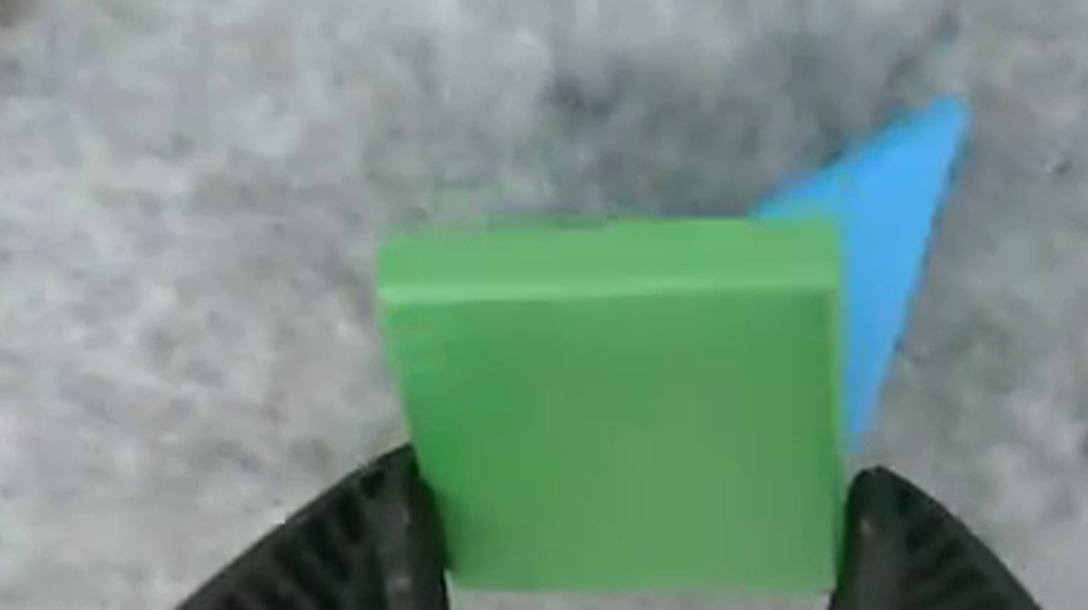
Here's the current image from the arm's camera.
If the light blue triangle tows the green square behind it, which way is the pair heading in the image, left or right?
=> Right
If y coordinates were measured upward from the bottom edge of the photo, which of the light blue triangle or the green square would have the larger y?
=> The light blue triangle
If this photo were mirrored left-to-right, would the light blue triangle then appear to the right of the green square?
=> No
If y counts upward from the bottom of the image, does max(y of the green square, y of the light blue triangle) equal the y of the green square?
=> No
